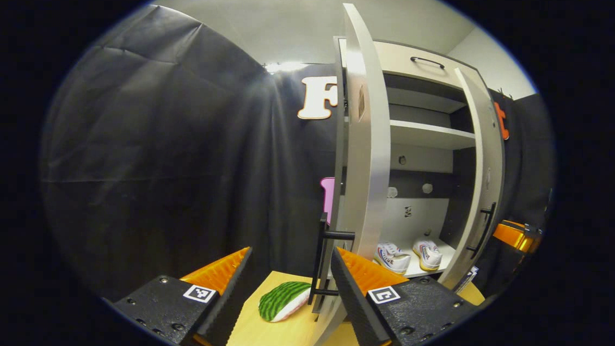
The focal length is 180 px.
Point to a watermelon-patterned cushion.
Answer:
(283,300)

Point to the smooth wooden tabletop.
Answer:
(268, 339)

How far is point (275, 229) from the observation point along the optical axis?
0.849 m

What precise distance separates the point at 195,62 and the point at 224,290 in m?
0.684

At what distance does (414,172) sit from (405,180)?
55mm

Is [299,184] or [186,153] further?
[299,184]

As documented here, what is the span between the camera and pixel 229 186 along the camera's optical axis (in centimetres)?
60.8

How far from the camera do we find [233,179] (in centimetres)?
62.9

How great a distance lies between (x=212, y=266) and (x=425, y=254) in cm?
61.5

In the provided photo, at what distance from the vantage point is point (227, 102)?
1.860 ft

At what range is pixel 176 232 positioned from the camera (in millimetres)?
386

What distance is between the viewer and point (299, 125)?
0.846 metres

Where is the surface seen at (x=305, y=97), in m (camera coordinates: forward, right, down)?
(0.819, -0.005, -0.444)

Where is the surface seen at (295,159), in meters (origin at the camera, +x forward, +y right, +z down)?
(0.858, -0.060, -0.075)

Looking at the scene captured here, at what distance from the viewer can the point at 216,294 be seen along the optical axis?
59mm

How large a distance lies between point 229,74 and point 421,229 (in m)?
1.084

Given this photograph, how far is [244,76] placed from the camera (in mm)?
635

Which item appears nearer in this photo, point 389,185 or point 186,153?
point 186,153

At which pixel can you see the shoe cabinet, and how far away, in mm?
(426, 138), 447 mm

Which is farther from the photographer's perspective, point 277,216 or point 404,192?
point 277,216
